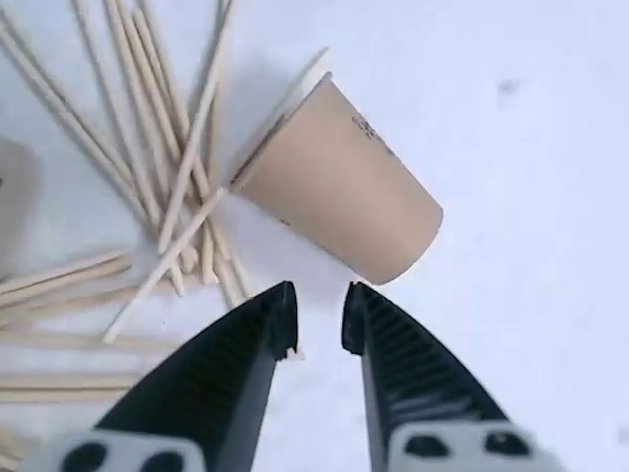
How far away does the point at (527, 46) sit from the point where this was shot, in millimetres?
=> Roughly 295 mm from the viewpoint.
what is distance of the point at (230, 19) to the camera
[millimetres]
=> About 276 mm.
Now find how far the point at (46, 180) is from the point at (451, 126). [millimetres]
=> The distance is about 230 mm.
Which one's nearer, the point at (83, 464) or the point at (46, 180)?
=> Closer: the point at (83, 464)
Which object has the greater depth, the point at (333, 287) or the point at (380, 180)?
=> the point at (333, 287)
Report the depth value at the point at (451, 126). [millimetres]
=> That's 285 mm.
